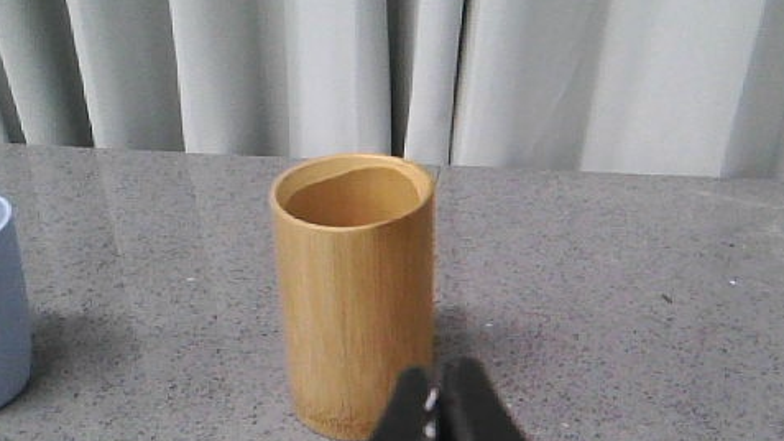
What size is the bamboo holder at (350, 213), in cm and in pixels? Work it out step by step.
Real size ≈ 14.7 cm
Edge pixels: (352, 155), (352, 440)
Size in pixels = 440 - 155 = 285 px
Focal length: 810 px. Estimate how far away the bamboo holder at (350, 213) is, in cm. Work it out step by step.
Depth = focal length · real size / size in pixels = 810 · 14.7 / 285 = 41.8 cm
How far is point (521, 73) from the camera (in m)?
0.68
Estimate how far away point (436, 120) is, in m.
0.70
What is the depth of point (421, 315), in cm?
40.4
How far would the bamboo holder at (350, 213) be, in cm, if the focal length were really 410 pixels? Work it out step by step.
Depth = focal length · real size / size in pixels = 410 · 14.7 / 285 = 21.1 cm
